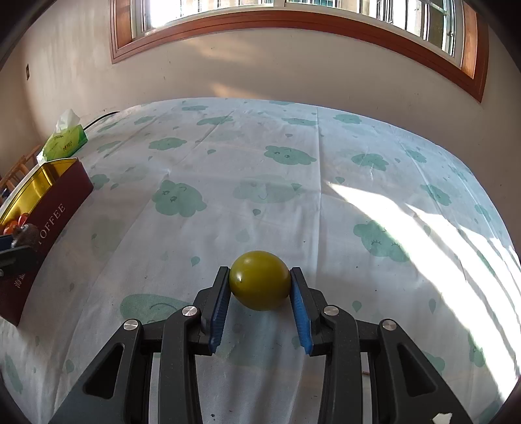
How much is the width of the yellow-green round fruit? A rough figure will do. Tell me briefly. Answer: 0.03 meters
